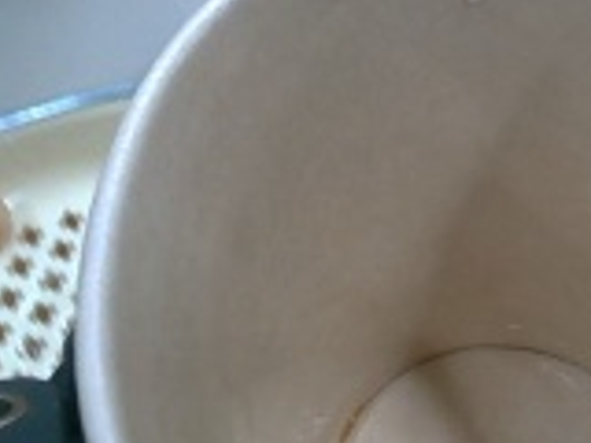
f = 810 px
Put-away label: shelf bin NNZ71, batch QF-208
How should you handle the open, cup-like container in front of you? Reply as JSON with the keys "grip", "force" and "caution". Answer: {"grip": "hold the wall near the rim", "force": "gentle", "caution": "keep it upright and avoid squashing the wall"}
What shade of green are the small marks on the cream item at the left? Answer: They're brown, not green.
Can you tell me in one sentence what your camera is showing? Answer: I'm looking closely into a pale, cup-like container, with a cream item patterned in brown marks and part of something dark beside it on the left.
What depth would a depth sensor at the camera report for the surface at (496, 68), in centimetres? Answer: 10.3 cm
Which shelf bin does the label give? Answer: NNZ71
